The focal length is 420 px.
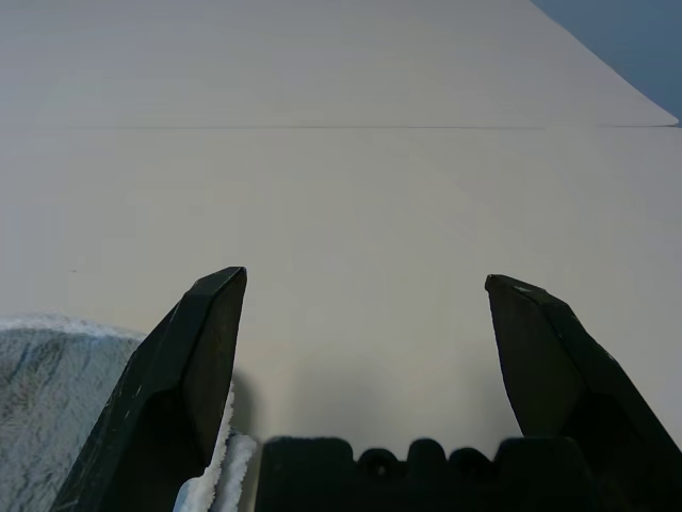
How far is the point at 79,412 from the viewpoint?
15.9cm

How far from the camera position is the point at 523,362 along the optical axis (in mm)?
100

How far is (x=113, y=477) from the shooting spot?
6.1cm

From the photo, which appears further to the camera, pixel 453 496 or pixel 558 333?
pixel 558 333

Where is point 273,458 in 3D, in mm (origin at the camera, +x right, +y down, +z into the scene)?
(-9, 31, 64)

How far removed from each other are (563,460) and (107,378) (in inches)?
6.50

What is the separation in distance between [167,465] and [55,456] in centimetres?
10.5

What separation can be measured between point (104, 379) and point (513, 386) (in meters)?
0.152

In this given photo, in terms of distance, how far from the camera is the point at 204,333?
8.8 centimetres

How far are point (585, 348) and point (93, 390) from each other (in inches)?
6.70

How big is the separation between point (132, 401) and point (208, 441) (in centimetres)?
2.2

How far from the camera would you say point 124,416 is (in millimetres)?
70

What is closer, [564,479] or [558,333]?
[564,479]

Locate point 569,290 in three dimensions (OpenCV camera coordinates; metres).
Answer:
(0.114, 0.017, 0.203)

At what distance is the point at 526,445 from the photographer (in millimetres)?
64

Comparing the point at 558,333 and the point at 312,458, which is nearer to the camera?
the point at 312,458

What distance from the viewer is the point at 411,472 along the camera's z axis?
0.208ft

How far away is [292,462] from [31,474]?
0.453ft

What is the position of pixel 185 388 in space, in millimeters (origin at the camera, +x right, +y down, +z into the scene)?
(-28, 25, 78)

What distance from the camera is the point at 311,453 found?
64 mm

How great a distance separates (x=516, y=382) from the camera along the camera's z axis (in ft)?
0.336
